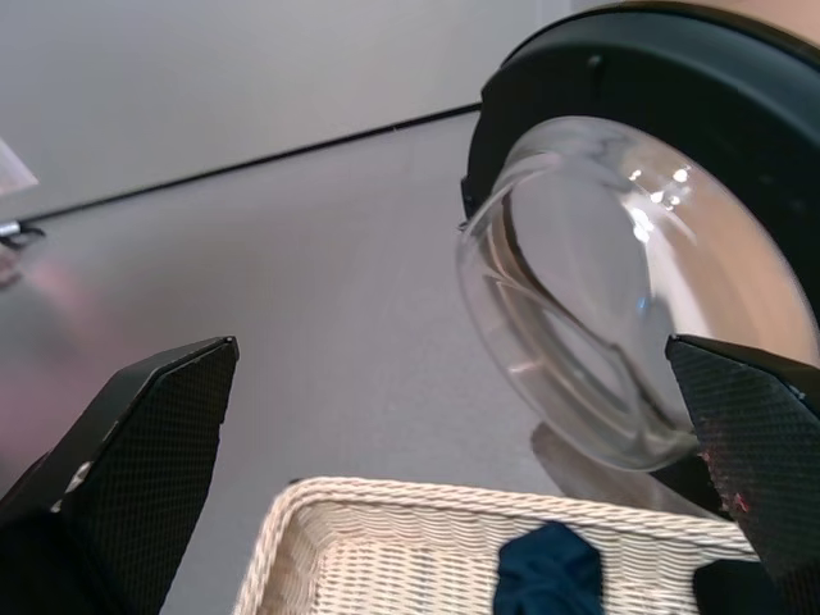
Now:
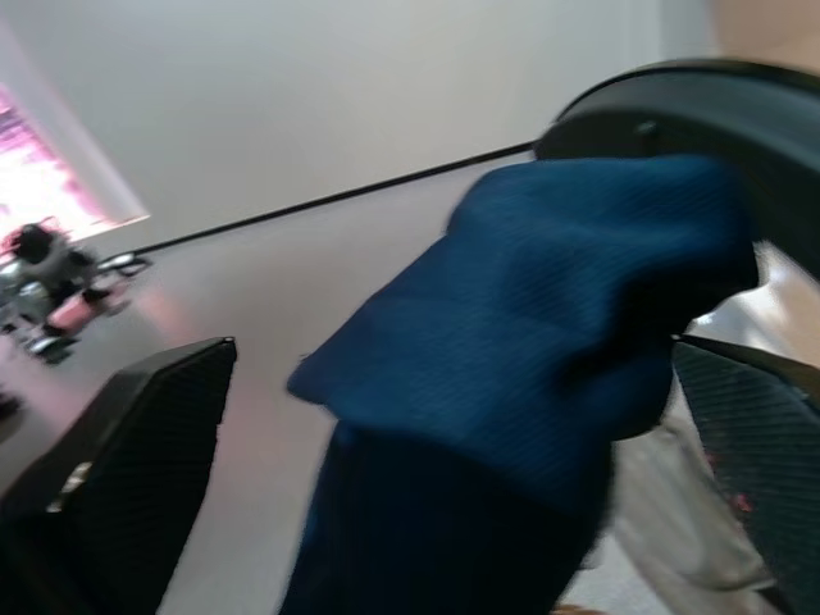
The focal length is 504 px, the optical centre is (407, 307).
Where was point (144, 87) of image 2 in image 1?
[22, 32]
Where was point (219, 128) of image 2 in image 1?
[119, 85]
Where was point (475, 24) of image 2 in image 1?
out of view
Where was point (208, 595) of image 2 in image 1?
hidden
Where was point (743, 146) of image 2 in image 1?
[681, 72]
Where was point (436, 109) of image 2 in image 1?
[355, 73]
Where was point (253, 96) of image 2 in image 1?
[156, 51]
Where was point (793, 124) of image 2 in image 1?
[721, 53]
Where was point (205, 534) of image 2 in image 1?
hidden
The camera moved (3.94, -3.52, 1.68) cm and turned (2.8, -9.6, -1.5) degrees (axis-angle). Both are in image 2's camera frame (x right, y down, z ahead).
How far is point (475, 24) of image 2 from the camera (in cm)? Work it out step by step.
Same point in image 1: out of view, so can't triangulate
Estimated depth ≈ 163.6 cm
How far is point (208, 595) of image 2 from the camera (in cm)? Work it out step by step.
Same point in image 1: hidden, so can't triangulate
Estimated depth ≈ 91.4 cm
